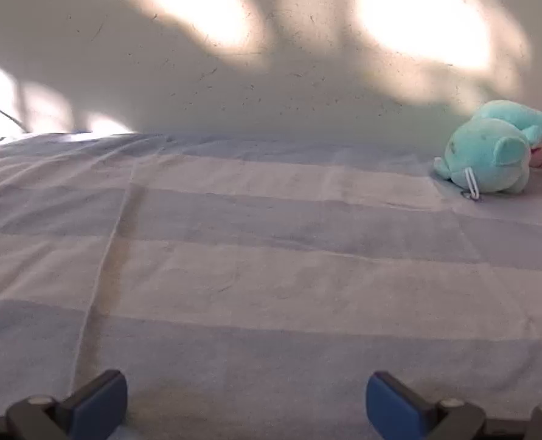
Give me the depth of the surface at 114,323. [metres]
Maybe 0.184 metres.

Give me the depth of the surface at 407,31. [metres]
Maybe 0.352 metres.

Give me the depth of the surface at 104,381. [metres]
Maybe 0.119 metres.

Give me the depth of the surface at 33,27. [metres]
Maybe 0.337 metres.

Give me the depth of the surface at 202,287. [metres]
Maybe 0.209 metres.

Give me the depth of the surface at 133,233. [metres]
Maybe 0.244 metres.

